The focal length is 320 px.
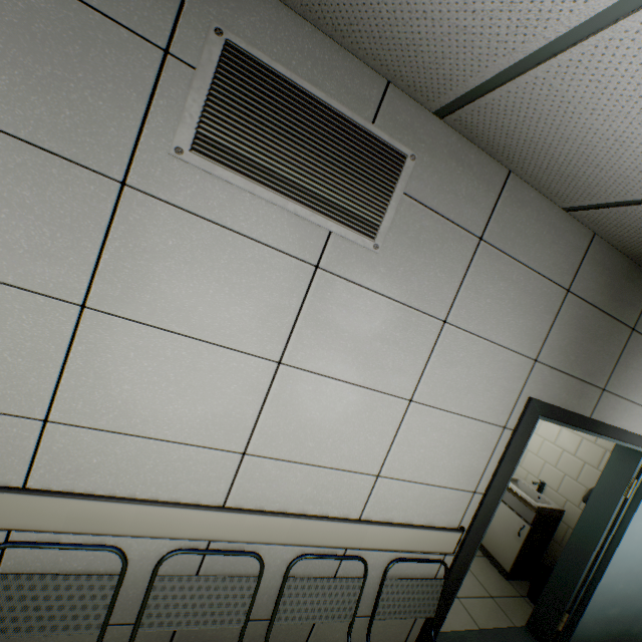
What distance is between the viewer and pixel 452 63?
1179 mm

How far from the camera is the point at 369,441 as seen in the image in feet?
5.92

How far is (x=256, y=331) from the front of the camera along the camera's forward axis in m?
1.46

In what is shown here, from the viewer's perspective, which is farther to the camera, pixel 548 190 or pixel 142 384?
pixel 548 190

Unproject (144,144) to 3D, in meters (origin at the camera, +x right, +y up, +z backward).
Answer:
(-0.65, 0.65, -1.18)

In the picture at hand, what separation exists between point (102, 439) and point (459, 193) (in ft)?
6.64

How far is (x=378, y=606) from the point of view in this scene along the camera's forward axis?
197 cm

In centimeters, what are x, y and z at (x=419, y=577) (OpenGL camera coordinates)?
(67, -175, -219)

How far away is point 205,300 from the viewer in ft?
4.48

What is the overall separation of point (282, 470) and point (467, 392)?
119 cm

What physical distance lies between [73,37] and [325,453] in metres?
1.97

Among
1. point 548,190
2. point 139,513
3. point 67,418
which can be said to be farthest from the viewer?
point 548,190

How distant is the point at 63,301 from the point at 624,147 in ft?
7.33

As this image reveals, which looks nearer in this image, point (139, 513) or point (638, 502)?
point (139, 513)

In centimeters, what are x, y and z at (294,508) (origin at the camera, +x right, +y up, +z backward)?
(-14, -101, -174)

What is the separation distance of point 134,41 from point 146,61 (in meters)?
0.06

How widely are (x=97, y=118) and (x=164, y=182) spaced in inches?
10.7

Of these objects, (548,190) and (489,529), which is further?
(489,529)

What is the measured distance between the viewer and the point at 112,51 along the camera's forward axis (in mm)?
1097

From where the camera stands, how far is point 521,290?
1.93 meters

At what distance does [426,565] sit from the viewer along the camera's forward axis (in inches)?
86.0

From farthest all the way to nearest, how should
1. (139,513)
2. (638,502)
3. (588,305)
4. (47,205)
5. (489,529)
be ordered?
(489,529) > (638,502) > (588,305) > (139,513) > (47,205)

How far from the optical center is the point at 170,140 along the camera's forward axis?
1203 millimetres
